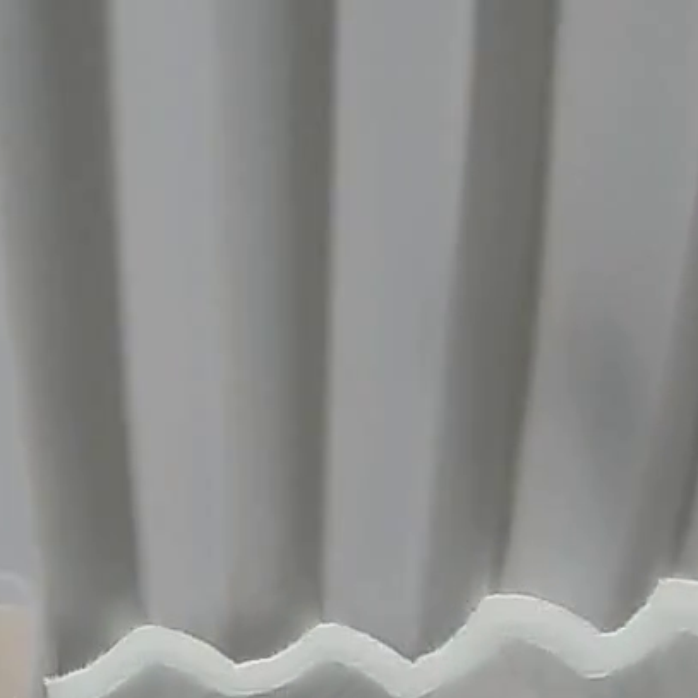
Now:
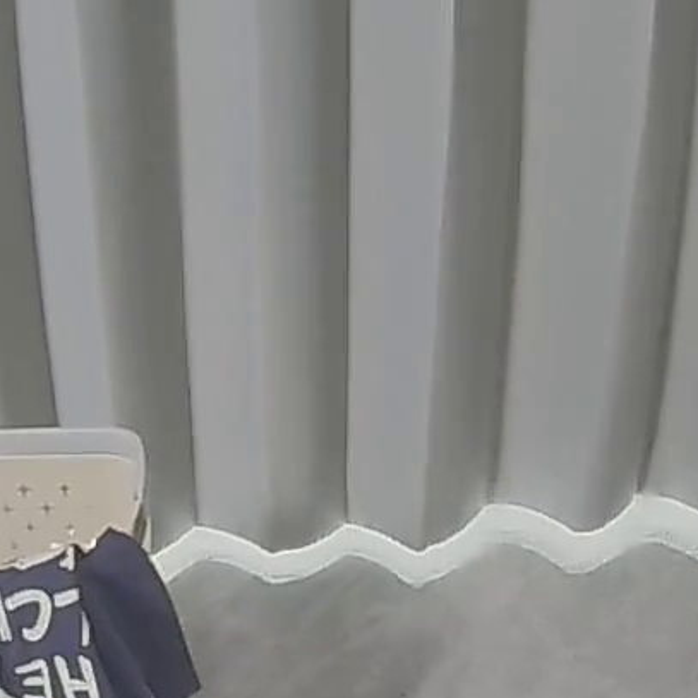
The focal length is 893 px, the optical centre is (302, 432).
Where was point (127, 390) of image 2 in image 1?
[51, 470]
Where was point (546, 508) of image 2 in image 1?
[562, 600]
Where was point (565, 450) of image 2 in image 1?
[588, 535]
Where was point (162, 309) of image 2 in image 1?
[92, 374]
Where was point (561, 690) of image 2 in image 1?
out of view
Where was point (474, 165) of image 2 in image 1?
[484, 195]
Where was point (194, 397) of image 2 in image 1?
[136, 478]
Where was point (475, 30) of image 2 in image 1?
[489, 23]
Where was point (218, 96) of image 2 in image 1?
[158, 107]
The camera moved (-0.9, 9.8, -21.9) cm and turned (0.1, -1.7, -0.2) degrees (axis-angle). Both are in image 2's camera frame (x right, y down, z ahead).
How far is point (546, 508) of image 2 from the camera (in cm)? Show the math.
In image 1: (562, 600)
Lens distortion: too large to triangulate
Depth by eye ~ 125.0 cm
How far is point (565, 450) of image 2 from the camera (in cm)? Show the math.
In image 1: (588, 535)
Lens distortion: too large to triangulate
Depth by eye ~ 120.2 cm
